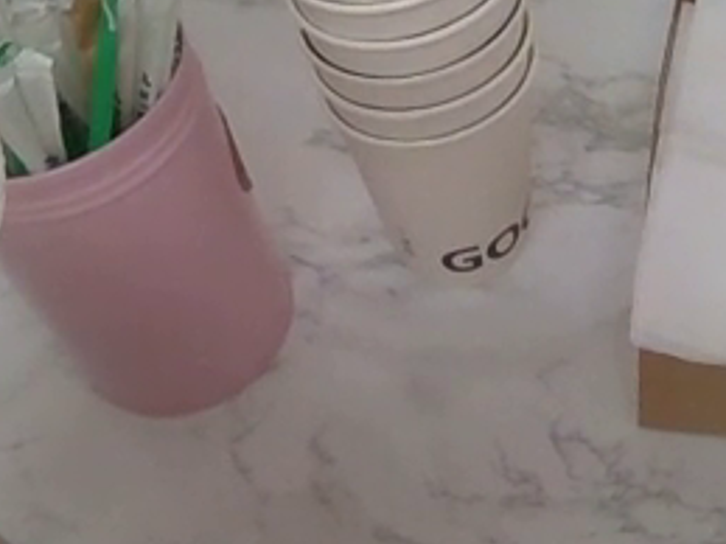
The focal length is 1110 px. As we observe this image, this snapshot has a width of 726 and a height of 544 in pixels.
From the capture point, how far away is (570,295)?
49.2 cm

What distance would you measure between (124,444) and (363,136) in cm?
18.1

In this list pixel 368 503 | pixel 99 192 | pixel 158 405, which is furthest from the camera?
pixel 158 405

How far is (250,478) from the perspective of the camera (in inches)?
18.50

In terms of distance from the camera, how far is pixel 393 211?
1.540 ft

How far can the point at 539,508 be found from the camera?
17.10 inches

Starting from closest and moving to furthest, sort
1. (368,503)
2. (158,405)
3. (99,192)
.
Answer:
1. (99,192)
2. (368,503)
3. (158,405)

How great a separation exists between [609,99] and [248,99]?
19.6cm

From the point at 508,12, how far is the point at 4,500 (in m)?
0.301

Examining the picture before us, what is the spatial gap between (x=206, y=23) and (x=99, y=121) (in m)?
0.309

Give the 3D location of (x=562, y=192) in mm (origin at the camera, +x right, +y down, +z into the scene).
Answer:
(95, -38, 529)

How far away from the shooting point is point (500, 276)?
0.507m

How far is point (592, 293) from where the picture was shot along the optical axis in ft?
1.611

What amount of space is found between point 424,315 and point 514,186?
76 mm

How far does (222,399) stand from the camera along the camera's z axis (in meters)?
0.496

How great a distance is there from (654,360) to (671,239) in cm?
5.1

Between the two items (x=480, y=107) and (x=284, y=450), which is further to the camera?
(x=284, y=450)

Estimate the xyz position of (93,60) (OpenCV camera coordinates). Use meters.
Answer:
(-0.085, -0.066, 0.350)

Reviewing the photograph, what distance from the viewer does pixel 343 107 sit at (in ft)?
1.369

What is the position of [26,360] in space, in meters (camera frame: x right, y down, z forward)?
(-0.163, 0.043, 0.534)

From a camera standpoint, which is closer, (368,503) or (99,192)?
(99,192)

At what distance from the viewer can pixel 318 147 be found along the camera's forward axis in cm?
58.1

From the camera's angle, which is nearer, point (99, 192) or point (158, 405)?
point (99, 192)
